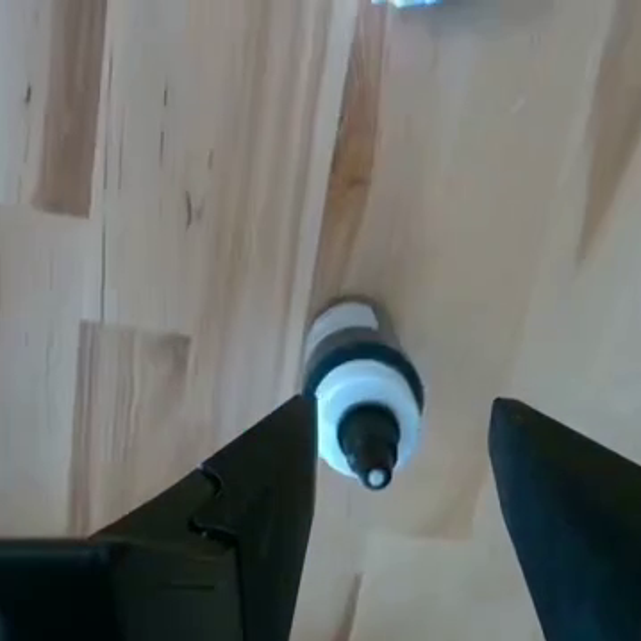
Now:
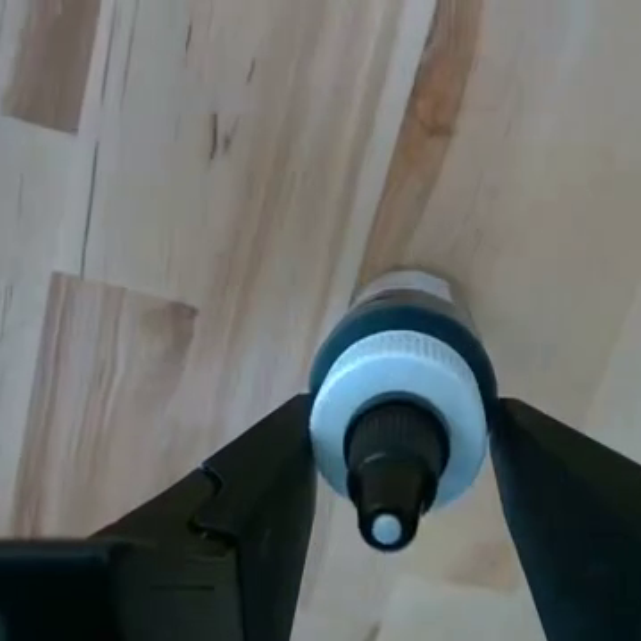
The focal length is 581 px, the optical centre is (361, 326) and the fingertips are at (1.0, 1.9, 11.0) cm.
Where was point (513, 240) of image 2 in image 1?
[426, 263]
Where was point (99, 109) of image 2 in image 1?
[103, 200]
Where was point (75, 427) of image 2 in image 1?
[109, 436]
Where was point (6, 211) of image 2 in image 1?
[43, 279]
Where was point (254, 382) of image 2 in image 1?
[239, 392]
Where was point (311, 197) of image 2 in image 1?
[266, 246]
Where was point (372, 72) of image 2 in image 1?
[301, 149]
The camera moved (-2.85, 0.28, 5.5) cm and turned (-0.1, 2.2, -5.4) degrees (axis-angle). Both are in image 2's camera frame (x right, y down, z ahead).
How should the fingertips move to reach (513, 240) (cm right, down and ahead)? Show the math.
Same point in image 1: (426, 263)
Lens distortion: small
Without the rotation = (426, 263) rotated by (0.1, -2.2, 5.4) degrees = (409, 268)
Disparity in x = 409 − 513 = -104 px
Pixels from centre = 409 − 361 = 48 px
Depth = (focal length × move right − pixels from centre × move ahead) ÷ disparity = (581 × (-2.85) − 48 × 5.5) ÷ (-104) = (-1655.85 − 264) ÷ (-104) = -1919.85 ÷ (-104) = 18.5 cm
Right of the camera = (x − centre x) × depth ÷ focal length = (513 − 361) × 18.5 ÷ 581 = 4.8 cm
Down from the camera = (y − centre y) × depth ÷ focal length = (240 − 326) × 18.5 ÷ 581 = -2.7 cm
Offset = (right, down, depth) − fingertips = (4.8, -2.7, 18.5) − (1.0, 1.9, 11.0) = (3.8, -4.6, 7.5) cm
Between the fingers? no
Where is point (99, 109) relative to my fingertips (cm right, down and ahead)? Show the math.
Same point in image 1: (103, 200)
Lens distortion: small
Without the rotation = (103, 200) rotated by (0.1, -2.2, 5.4) degrees = (89, 171)
Disparity in y = 171 − 109 = 62 px
Pixels from centre = 171 − 326 = -155 px
Depth = (focal length × move down − pixels from centre × move ahead) ÷ disparity = (581 × 0.28 − (-155) × 5.5) ÷ 62 = (162.68 − (-852.5)) ÷ 62 = 1015.18 ÷ 62 = 16.4 cm
Right of the camera = (x − centre x) × depth ÷ focal length = (99 − 361) × 16.4 ÷ 581 = -7.4 cm
Down from the camera = (y − centre y) × depth ÷ focal length = (109 − 326) × 16.4 ÷ 581 = -6.1 cm
Offset = (right, down, depth) − fingertips = (-7.4, -6.1, 16.4) − (1.0, 1.9, 11.0) = (-8.4, -8.0, 5.4) cm
Between the fingers? no
